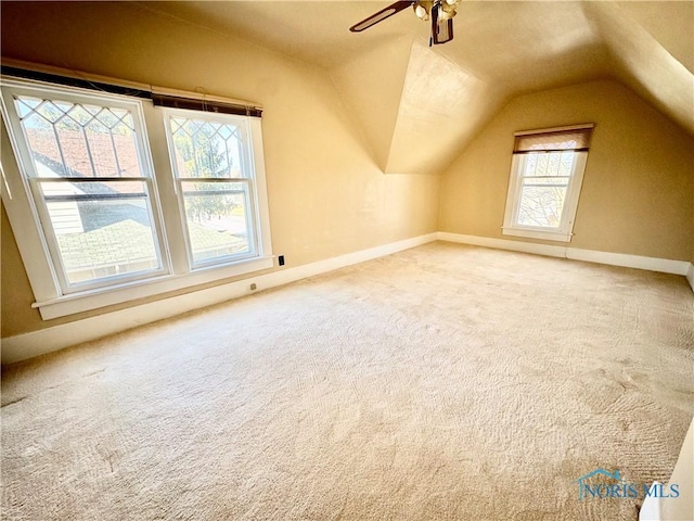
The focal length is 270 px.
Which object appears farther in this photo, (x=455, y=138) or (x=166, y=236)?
(x=455, y=138)

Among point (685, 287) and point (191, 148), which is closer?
point (191, 148)

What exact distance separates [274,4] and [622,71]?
3780 mm

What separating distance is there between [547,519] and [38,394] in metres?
2.67

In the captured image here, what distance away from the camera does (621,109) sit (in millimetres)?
3629

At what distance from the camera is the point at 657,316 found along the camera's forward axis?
2461mm

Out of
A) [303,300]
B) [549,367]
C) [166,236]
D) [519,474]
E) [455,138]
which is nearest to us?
[519,474]

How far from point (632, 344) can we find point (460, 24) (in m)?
2.98

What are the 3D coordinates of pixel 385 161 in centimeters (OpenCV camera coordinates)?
(58, -149, 407)

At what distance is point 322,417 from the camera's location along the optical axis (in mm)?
1441

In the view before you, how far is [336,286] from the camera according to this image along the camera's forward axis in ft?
10.9

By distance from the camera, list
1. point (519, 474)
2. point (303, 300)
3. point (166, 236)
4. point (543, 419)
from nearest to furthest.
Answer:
point (519, 474) → point (543, 419) → point (166, 236) → point (303, 300)

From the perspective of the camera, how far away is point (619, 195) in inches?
150

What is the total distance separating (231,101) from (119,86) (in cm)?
83

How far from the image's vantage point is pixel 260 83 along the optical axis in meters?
2.76

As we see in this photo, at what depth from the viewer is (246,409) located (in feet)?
4.91

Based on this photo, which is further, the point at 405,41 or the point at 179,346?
the point at 405,41

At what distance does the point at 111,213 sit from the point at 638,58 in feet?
15.2

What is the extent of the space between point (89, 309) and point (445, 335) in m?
2.87

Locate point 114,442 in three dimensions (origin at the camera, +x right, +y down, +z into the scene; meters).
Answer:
(-1.13, 0.89, 1.32)

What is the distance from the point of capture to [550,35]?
2.58 metres

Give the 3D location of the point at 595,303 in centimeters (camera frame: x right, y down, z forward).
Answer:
(252, 43, 275)

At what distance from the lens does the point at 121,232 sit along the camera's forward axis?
2.28 metres
